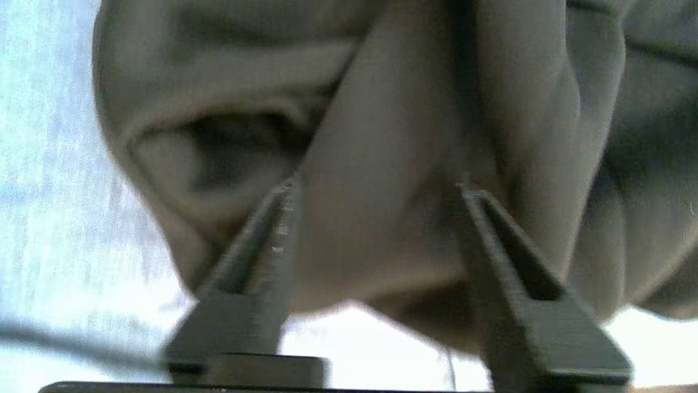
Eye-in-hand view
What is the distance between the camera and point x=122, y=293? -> 18.7 centimetres
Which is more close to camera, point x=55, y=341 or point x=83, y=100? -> point x=83, y=100
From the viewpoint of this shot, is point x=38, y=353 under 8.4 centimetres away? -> no
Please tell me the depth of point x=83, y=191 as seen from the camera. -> 16.2 centimetres
